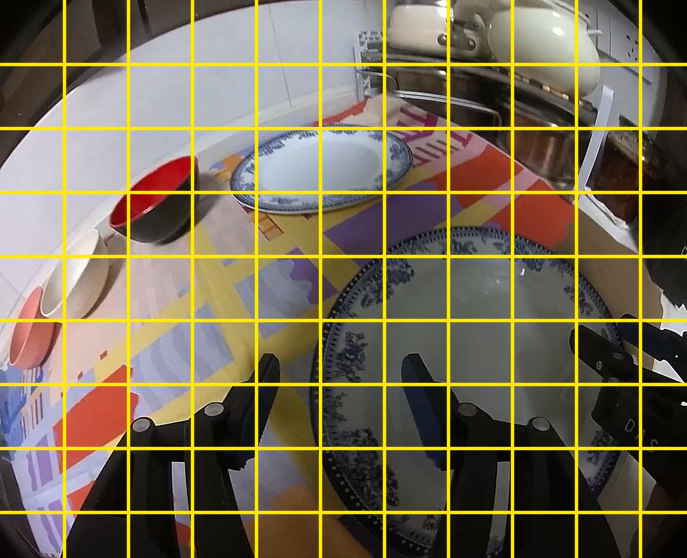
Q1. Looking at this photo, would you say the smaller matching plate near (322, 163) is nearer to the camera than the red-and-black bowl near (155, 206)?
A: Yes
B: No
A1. B: No

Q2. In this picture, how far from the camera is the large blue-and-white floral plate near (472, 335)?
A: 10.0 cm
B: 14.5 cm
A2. B: 14.5 cm

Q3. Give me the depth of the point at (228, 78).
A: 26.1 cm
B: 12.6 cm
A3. A: 26.1 cm

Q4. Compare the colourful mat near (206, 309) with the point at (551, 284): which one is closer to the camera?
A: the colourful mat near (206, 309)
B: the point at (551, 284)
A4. B: the point at (551, 284)

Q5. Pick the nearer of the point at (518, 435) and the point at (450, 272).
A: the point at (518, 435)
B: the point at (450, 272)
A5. A: the point at (518, 435)

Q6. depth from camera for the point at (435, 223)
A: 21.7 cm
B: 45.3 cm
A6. A: 21.7 cm

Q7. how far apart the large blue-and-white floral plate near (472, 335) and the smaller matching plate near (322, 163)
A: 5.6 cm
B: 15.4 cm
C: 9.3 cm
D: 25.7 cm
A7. D: 25.7 cm

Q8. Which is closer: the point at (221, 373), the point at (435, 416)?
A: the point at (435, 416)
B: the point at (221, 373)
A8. A: the point at (435, 416)

